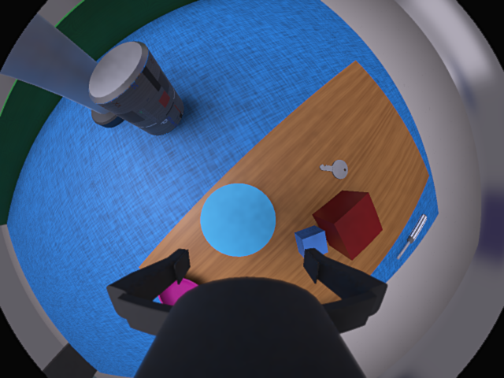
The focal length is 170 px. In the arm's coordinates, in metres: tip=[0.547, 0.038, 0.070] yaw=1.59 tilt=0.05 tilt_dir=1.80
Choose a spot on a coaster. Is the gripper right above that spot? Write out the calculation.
Coaster: pixel (238, 220)
Going straight down, the gripper lands at: (242, 229)
Gap right in the image ≈ -0.006 m
Gap up in the image ≈ 0.012 m
Image right, in the arm's axes = (cos(yaw), sin(yaw)) = (cos(1.59), sin(1.59)) = (-0.019, 1.000)
Image up, in the arm's axes = (-sin(yaw), cos(yaw)) = (-1.000, -0.019)
Move = gap right * image right + gap up * image up = -0.006 * (-0.019, 1.000) + 0.012 * (-1.000, -0.019) = (-0.012, -0.006) m
New position = tip + move = (0.547, 0.038) + (-0.012, -0.006) = (0.535, 0.032) m
Length of the move = sqrt((-0.012)^2 + (-0.006)^2) = 0.013 m
Lined up (within 0.02 m)? 0.013 < 0.02, so yes
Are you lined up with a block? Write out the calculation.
Block: pixel (311, 239)
Going straight down, the gripper lands at: (242, 229)
Gap right in the image ≈ 0.082 m
Gap up in the image ≈ -0.010 m
Image right, in the arm's axes = (cos(yaw), sin(yaw)) = (cos(1.59), sin(1.59)) = (-0.019, 1.000)
Image up, in the arm's axes = (-sin(yaw), cos(yaw)) = (-1.000, -0.019)
Move = gap right * image right + gap up * image up = 0.082 * (-0.019, 1.000) + (-0.010) * (-1.000, -0.019) = (0.008, 0.082) m
New position = tip + move = (0.547, 0.038) + (0.008, 0.082) = (0.555, 0.120) m
Length of the move = sqrt(0.008^2 + 0.082^2) = 0.082 m
Lined up (within 0.02 m)? 0.082 >= 0.02, so no
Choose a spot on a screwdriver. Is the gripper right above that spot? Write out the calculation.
Screwdriver: pixel (413, 233)
Going straight down, the gripper lands at: (242, 229)
Gap right in the image ≈ 0.348 m
Gap up in the image ≈ -0.042 m
Image right, in the arm's axes = (cos(yaw), sin(yaw)) = (cos(1.59), sin(1.59)) = (-0.019, 1.000)
Image up, in the arm's axes = (-sin(yaw), cos(yaw)) = (-1.000, -0.019)
Move = gap right * image right + gap up * image up = 0.348 * (-0.019, 1.000) + (-0.042) * (-1.000, -0.019) = (0.035, 0.349) m
New position = tip + move = (0.547, 0.038) + (0.035, 0.349) = (0.582, 0.387) m
Length of the move = sqrt(0.035^2 + 0.349^2) = 0.351 m
Lined up (within 0.02 m)? 0.351 >= 0.02, so no
